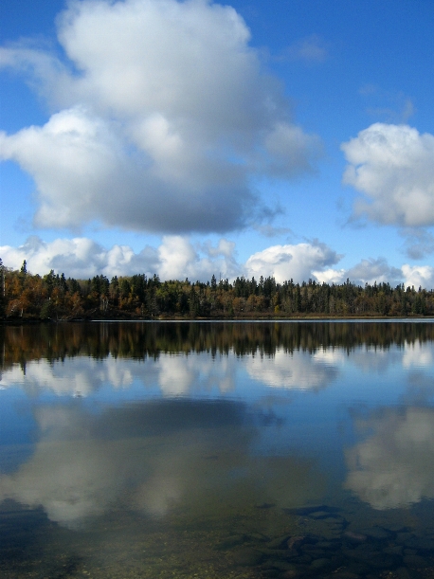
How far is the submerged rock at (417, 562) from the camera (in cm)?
739.1
